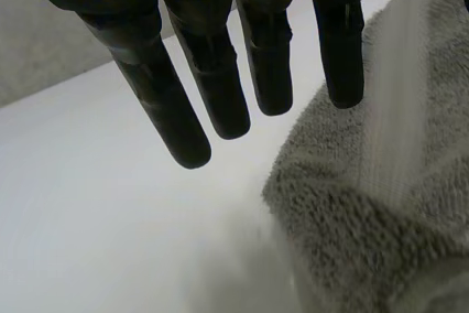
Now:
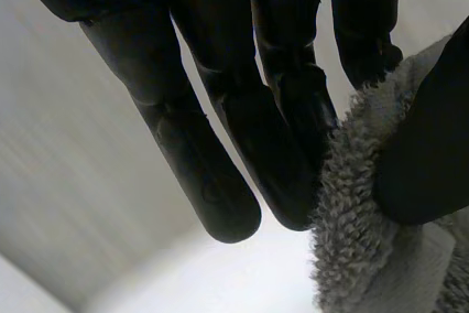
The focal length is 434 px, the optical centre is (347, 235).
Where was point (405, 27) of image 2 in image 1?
out of view
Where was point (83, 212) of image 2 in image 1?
out of view
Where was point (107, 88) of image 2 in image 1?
out of view
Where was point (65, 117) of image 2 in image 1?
out of view
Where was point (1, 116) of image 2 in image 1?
out of view
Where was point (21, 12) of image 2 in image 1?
out of view
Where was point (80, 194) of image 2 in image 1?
out of view
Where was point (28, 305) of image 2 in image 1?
out of view
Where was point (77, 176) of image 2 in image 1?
out of view
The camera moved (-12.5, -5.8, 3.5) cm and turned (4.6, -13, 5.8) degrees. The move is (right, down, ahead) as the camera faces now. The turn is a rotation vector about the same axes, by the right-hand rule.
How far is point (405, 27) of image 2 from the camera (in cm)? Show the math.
Same point in image 1: out of view, so can't triangulate
Depth: about 61.3 cm
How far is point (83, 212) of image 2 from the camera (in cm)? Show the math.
Same point in image 1: out of view, so can't triangulate
Depth: about 56.4 cm
